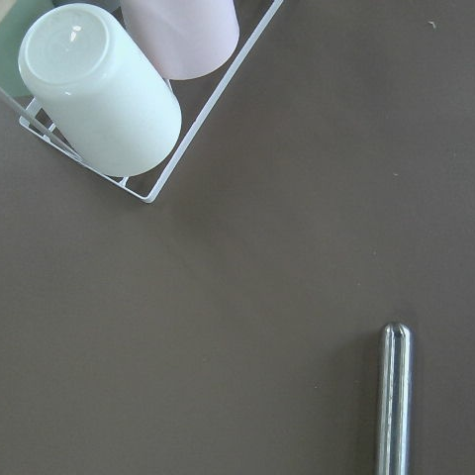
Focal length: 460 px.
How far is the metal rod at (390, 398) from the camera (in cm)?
32.6
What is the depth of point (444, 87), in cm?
38.6
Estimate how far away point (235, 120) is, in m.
0.390
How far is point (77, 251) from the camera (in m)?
0.379
